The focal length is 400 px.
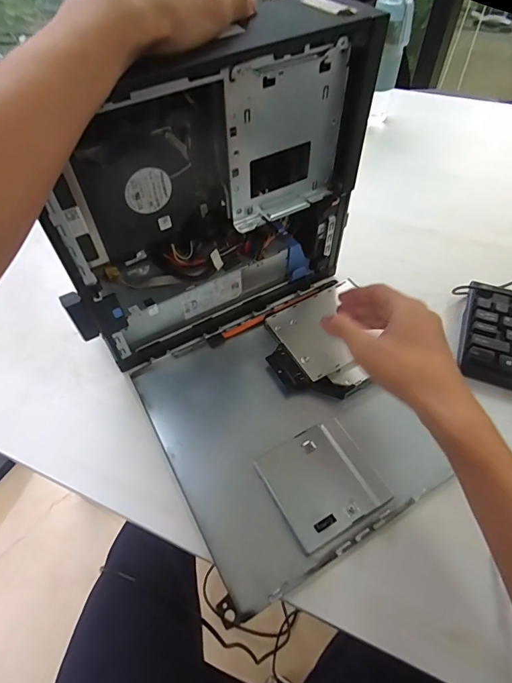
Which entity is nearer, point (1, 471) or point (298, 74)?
point (298, 74)

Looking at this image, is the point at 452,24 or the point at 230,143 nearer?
the point at 230,143

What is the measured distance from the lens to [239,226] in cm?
41.6

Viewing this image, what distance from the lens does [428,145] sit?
79.5 centimetres

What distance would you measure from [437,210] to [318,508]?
53.1 centimetres

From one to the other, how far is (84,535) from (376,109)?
48.51 inches

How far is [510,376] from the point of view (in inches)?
16.93

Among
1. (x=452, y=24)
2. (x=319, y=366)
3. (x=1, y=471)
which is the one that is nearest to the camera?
(x=319, y=366)

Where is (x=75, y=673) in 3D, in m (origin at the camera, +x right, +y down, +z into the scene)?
(-0.220, 0.404, 0.486)

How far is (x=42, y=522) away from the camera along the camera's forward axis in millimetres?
1065

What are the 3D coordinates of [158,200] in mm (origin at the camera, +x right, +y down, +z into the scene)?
(-88, -127, 351)

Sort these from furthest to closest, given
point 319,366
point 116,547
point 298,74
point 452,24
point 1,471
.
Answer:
point 452,24 → point 1,471 → point 116,547 → point 319,366 → point 298,74

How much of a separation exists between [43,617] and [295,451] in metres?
0.963

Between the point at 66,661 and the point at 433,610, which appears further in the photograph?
the point at 66,661

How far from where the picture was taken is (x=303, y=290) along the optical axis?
531 millimetres

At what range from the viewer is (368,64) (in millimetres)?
339

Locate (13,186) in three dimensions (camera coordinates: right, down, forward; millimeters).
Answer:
(-119, -76, 189)

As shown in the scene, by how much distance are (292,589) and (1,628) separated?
39.49 inches

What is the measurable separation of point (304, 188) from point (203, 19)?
0.190m

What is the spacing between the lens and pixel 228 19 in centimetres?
29.1

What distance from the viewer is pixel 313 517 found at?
1.178ft

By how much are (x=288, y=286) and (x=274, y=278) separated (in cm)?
2.1

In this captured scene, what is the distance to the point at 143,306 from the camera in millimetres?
434
